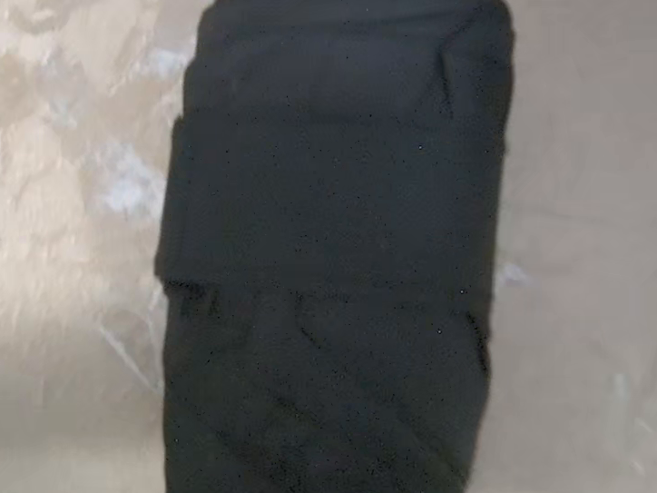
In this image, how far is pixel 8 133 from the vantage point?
0.157m

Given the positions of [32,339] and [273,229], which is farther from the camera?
[32,339]

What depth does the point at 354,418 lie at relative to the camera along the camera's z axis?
0.109 metres

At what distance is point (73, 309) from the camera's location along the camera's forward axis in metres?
0.151

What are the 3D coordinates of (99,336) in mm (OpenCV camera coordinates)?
(-59, 21, 150)

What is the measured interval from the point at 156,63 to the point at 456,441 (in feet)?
0.366

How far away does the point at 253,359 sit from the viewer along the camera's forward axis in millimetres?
114

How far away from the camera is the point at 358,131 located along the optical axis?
114mm

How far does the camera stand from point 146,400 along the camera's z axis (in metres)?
0.147

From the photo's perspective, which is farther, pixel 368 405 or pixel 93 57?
pixel 93 57

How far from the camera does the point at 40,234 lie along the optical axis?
0.504 feet

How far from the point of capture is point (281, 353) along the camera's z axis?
113 millimetres

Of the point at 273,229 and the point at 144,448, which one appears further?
the point at 144,448

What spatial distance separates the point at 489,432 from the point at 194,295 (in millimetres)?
72

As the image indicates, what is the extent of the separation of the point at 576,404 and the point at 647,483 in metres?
0.021

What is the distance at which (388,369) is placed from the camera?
0.356ft

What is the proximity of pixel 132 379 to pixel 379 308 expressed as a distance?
73 mm

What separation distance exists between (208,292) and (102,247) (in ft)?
0.158

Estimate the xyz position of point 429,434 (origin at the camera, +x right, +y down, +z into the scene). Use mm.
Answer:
(17, 31, 108)

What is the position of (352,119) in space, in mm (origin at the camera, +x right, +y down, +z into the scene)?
(4, -21, 114)

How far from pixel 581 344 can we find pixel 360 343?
0.195 ft
